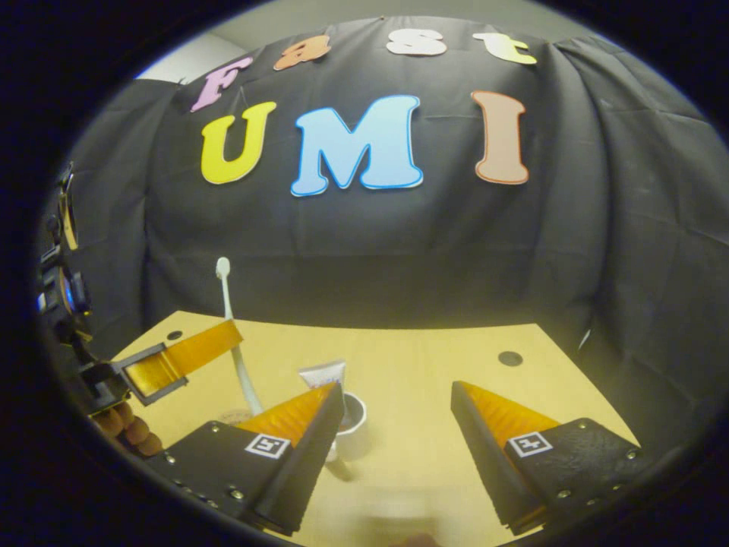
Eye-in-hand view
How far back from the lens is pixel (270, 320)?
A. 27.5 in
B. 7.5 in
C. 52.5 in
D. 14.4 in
A
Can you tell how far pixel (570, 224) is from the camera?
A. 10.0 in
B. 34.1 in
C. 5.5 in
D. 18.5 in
D
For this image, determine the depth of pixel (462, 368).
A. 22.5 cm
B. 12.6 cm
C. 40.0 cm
C
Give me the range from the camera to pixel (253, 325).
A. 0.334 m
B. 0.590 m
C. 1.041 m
B
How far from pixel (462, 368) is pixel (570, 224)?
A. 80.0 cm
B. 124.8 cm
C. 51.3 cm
C
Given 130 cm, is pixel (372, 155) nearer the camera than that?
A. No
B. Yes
B
